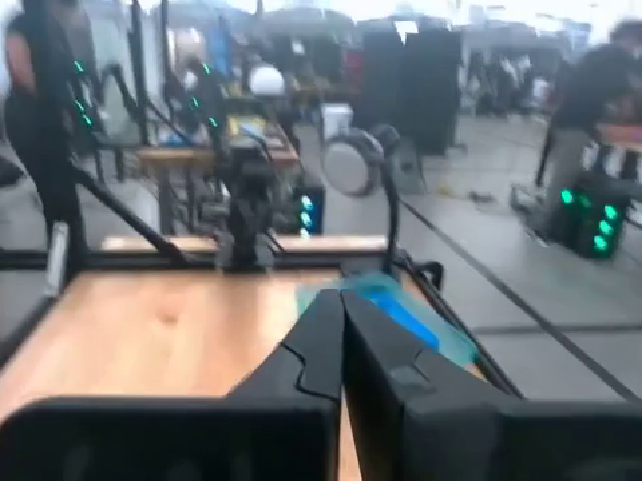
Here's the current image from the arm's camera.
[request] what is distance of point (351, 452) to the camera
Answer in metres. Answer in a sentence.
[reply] The depth is 0.52 metres.
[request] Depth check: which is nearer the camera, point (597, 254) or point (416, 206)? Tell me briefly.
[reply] Going with point (597, 254).
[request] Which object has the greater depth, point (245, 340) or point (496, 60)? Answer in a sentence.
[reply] My answer is point (496, 60).
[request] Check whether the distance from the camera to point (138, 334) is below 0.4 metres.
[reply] No.
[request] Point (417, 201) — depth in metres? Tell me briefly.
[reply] 4.67 metres, roughly.
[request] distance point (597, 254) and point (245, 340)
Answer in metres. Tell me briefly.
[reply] 3.67 metres
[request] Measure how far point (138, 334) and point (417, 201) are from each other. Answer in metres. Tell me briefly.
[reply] Somewhere around 4.22 metres.
